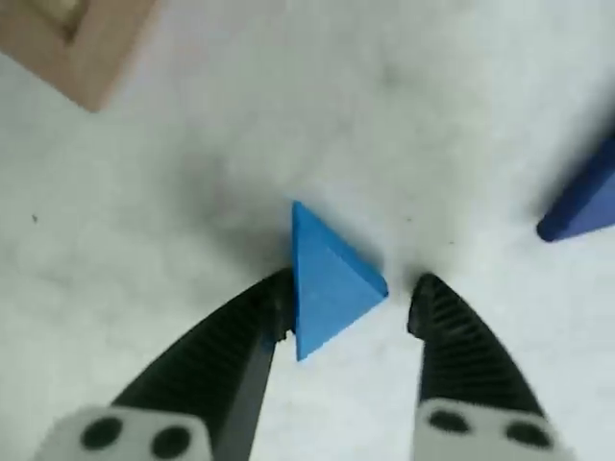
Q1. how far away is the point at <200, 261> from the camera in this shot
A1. Roughly 11.9 centimeters.

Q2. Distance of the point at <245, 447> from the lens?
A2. Roughly 9.4 centimeters.

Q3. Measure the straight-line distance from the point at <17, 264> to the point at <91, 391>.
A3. Roughly 4.9 centimeters.

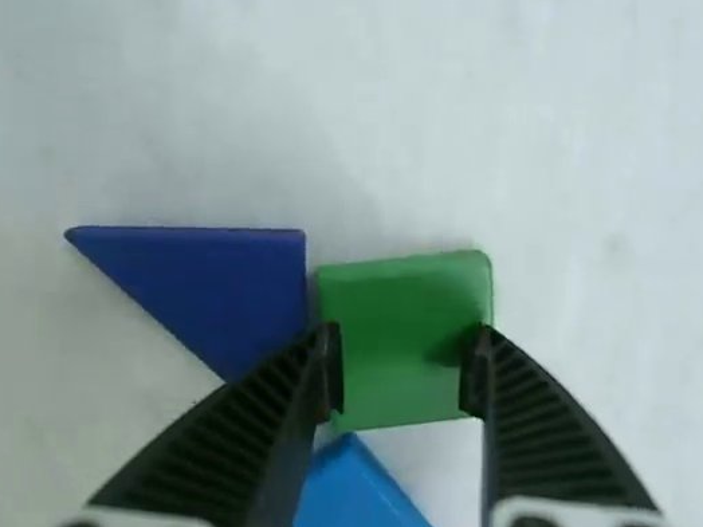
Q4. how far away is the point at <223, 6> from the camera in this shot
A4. Roughly 11.0 centimeters.

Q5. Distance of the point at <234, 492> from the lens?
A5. Roughly 8.6 centimeters.

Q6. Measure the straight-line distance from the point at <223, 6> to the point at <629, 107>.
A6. Roughly 7.7 centimeters.

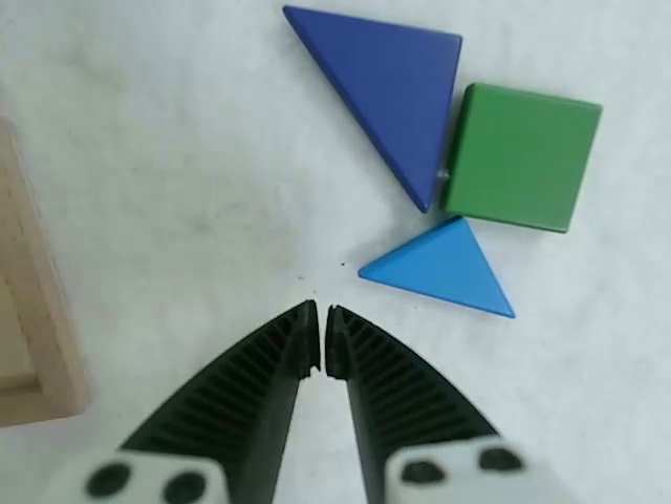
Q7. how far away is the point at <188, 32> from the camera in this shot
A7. Roughly 13.2 centimeters.

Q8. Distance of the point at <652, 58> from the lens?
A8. Roughly 13.1 centimeters.

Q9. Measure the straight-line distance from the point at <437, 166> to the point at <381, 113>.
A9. Roughly 2.2 centimeters.

